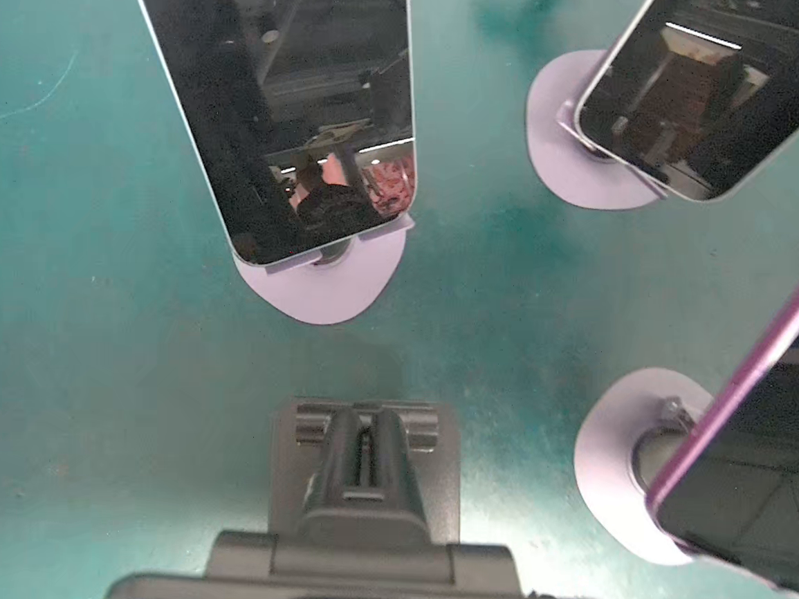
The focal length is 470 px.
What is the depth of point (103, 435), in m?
0.219
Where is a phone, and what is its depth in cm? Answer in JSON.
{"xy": [284, 48], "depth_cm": 12.8}
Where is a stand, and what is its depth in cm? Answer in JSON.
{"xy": [589, 178], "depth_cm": 24.1}
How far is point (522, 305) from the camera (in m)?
0.233
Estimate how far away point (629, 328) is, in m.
0.234
